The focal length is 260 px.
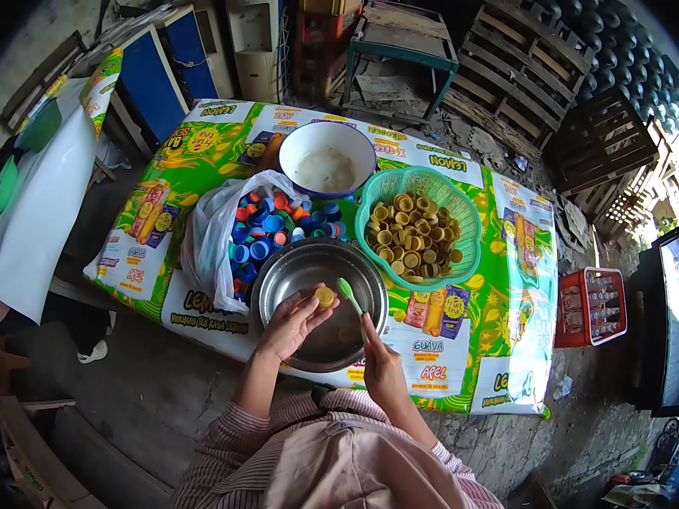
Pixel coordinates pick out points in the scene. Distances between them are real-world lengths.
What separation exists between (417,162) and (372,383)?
0.543 metres

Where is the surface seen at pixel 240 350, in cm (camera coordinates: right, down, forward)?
(-19.3, 18.5, 45.9)

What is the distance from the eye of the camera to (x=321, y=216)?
0.549 meters

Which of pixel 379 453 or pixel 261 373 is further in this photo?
pixel 261 373

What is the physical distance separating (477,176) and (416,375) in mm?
554

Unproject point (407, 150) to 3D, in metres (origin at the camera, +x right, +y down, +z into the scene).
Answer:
(0.183, -0.283, 0.650)

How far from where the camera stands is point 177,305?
46.7cm

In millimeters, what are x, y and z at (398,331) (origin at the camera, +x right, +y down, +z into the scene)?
(118, 154, 500)

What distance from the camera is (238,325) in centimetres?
47.2

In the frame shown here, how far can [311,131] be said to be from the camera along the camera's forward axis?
0.586m

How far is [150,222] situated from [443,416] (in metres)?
1.519

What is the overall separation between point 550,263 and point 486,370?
397 millimetres

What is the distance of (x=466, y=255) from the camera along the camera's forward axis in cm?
49.6

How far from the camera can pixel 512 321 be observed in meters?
0.507

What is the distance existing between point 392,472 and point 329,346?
279 mm

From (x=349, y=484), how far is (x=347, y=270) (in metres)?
0.373

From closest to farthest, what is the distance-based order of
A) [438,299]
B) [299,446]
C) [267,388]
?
[299,446], [267,388], [438,299]

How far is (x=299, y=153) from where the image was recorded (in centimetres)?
58.0

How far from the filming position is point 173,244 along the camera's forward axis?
516 mm

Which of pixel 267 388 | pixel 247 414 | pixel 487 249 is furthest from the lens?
pixel 487 249

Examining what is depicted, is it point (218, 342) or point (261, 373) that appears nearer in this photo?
point (261, 373)

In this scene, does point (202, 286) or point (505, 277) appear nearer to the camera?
point (202, 286)

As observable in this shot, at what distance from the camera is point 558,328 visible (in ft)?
2.220
